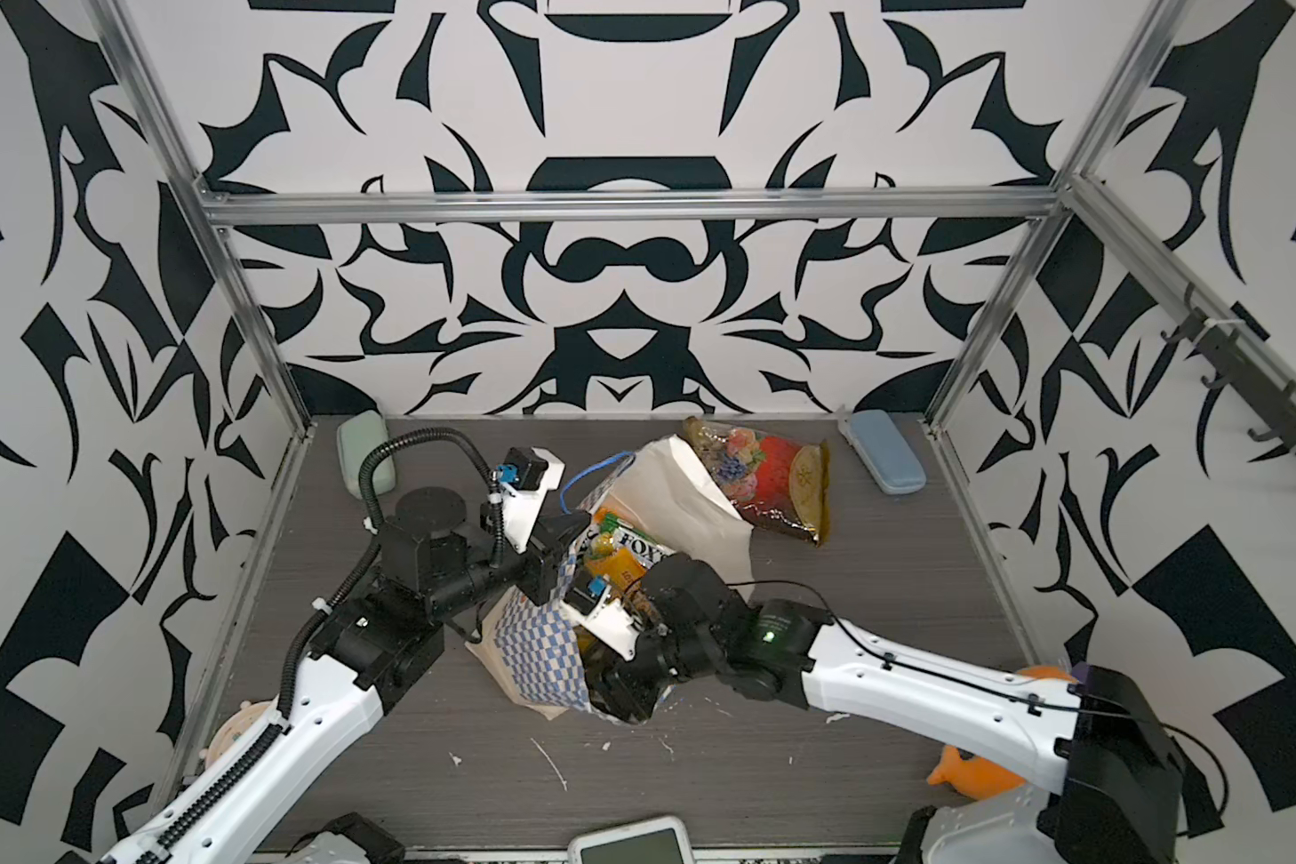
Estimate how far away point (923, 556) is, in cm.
109.9
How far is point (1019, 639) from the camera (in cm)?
99.4
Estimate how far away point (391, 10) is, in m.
0.784
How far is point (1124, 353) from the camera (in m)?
0.850
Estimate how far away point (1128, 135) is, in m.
0.850
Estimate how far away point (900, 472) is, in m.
1.127
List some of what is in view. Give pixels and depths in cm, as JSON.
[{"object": "aluminium cage frame", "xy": [1052, 204], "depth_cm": 93.8}, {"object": "white digital timer", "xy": [649, 862], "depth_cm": 73.6}]
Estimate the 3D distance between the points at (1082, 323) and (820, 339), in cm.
37.0
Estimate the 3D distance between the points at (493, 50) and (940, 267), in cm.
72.6
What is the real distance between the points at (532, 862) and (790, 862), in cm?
30.1
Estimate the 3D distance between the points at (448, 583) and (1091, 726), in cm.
50.2
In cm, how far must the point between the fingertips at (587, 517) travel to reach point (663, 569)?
12.4
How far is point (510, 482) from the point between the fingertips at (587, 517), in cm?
13.7
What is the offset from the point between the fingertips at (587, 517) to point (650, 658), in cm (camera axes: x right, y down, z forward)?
6.2, 13.4, -5.1
